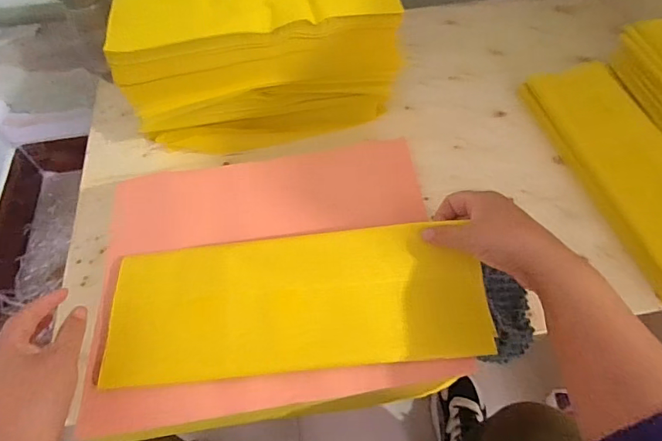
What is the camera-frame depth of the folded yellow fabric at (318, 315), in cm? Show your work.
Edges: (107, 322), (484, 286)
Real size across the view ≈ 36.1 cm
Size in pixels = √((484 − 107)² + (322 − 286)²) = 379 px
Focal length ≈ 410 px
Distance = focal length × real size ÷ size in pixels = 410 × 36.1 ÷ 379 = 39.1 cm
